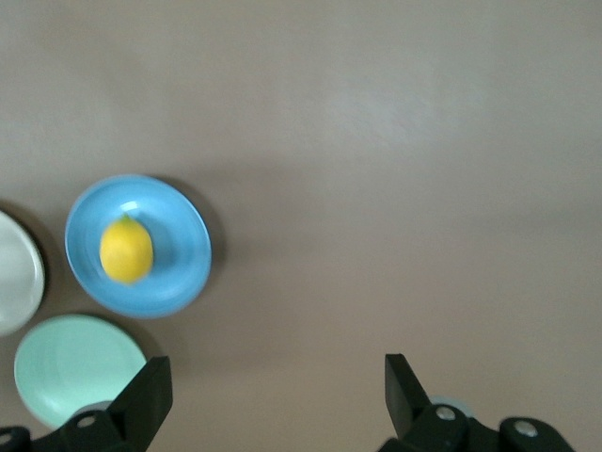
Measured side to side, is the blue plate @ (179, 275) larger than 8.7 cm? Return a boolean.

True

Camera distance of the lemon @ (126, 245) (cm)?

45.0 cm

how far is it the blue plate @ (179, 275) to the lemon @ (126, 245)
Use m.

0.091 m

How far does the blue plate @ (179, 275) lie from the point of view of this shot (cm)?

51.5 cm

